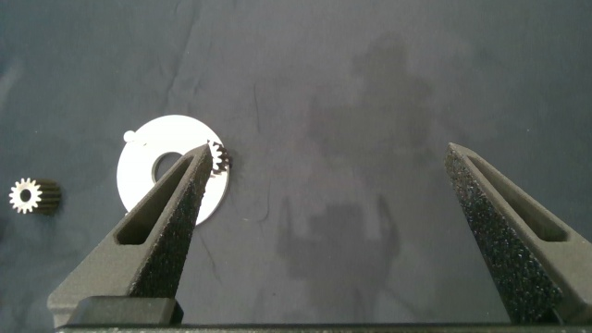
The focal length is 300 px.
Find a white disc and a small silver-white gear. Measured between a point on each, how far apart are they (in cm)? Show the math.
White disc: pixel (176, 133), depth ~ 36.2 cm
Small silver-white gear: pixel (25, 194), depth ~ 36.3 cm
Difference in the image plane ~ 19.9 cm
Depth difference = 36.3 - 36.2 = 0.1 cm
Total distance = sqrt(difference in the image plane**2 + depth difference**2) = sqrt(19.9**2 + 0.1**2) = 19.9 cm
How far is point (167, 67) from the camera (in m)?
0.379
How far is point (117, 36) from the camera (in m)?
0.393
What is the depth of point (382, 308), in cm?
31.9
